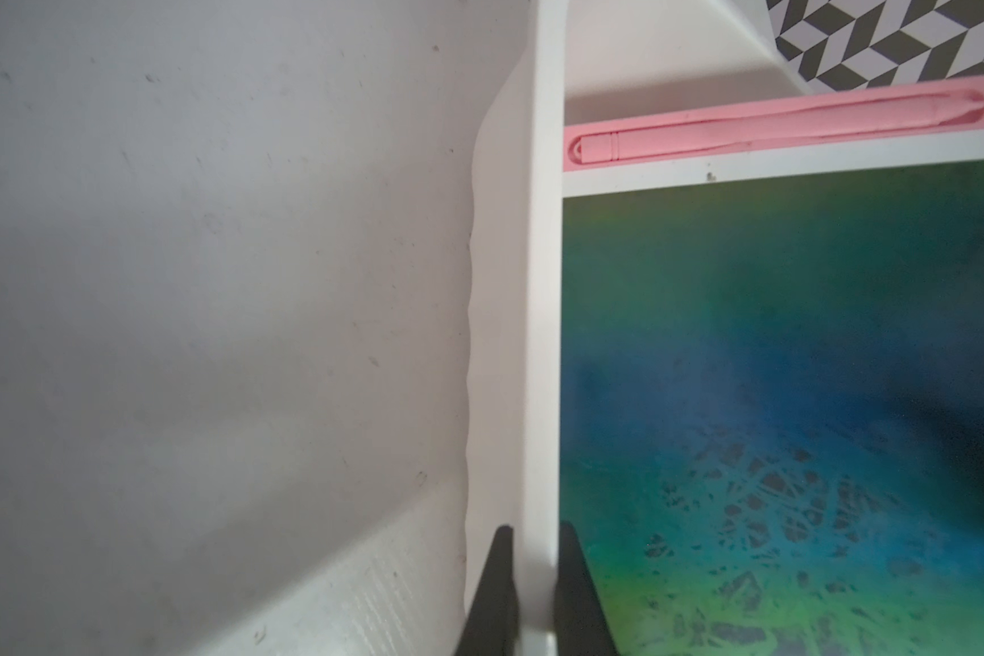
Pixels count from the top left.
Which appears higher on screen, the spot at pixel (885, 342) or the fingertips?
the spot at pixel (885, 342)
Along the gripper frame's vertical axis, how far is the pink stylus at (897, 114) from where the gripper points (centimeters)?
9.1 up
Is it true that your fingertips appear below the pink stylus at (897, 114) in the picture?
yes
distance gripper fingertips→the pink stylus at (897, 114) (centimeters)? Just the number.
15.3
